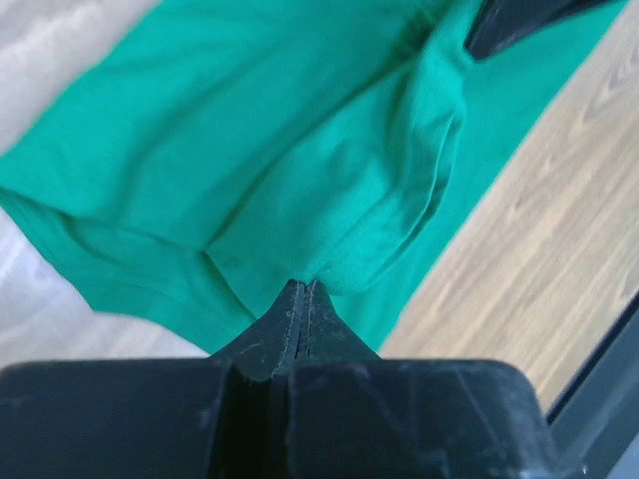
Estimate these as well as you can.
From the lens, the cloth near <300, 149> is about 207 millimetres away.
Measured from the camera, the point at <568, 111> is 297 millimetres away.
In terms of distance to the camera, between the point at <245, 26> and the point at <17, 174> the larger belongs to the point at <245, 26>.
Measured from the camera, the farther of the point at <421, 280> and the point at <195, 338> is the point at <421, 280>.
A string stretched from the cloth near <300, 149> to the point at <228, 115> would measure 41 millimetres.
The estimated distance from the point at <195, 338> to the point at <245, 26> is 170 millimetres.
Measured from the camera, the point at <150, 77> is 187 millimetres away.
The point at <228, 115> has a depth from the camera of 202 millimetres.
